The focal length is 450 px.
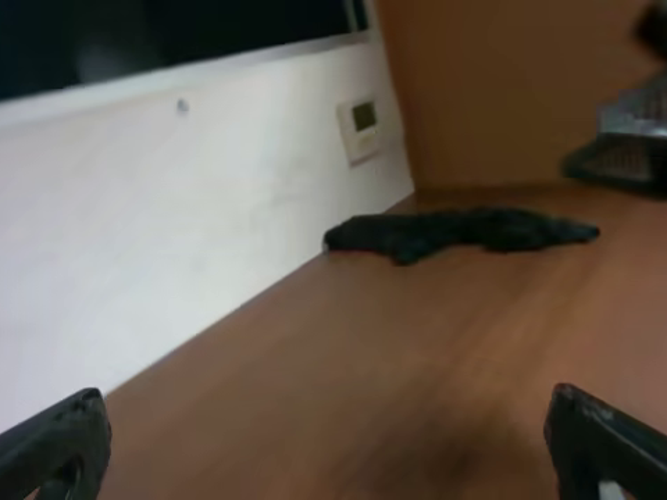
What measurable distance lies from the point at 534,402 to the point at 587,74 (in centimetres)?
66.9

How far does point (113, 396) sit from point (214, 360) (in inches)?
5.41

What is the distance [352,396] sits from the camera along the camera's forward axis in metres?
0.47

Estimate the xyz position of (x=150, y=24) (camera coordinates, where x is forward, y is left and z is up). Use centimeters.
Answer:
(66.5, 27.1, 33.6)

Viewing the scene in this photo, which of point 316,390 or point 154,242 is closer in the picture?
point 316,390

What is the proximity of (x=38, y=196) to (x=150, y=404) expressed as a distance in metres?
0.29

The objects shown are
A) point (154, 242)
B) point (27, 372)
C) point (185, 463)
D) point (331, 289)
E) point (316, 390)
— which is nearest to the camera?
point (185, 463)

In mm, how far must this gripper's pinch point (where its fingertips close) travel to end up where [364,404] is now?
383

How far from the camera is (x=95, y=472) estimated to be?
0.09 metres

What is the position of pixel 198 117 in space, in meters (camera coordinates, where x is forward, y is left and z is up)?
(0.686, 0.206, 0.202)

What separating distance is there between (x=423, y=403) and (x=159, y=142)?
1.634 feet

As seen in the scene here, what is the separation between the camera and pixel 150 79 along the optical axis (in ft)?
2.06

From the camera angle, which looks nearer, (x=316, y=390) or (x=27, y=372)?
(x=316, y=390)

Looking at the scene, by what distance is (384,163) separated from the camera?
1.04m

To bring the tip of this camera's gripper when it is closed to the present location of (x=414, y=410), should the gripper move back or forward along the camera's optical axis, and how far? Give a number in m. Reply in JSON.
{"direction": "forward", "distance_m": 0.336}

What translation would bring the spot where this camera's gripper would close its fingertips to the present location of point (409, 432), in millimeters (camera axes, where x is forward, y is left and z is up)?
(314, -71, -132)

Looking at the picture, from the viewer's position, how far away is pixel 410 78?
102.7 cm

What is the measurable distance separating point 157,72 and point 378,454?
22.51 inches

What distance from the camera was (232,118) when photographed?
73.2 cm

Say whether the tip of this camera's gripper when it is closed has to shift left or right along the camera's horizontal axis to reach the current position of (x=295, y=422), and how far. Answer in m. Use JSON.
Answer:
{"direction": "left", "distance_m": 0.037}

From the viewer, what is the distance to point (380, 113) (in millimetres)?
1012

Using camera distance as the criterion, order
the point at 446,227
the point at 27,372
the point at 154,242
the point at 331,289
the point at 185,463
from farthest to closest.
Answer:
the point at 446,227 > the point at 331,289 > the point at 154,242 > the point at 27,372 > the point at 185,463

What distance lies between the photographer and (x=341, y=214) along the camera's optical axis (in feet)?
3.09

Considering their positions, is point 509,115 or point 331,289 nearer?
point 331,289

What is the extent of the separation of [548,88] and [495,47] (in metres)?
0.13

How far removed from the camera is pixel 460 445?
0.38 meters

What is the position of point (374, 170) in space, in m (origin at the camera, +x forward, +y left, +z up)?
(1.014, -0.092, 0.179)
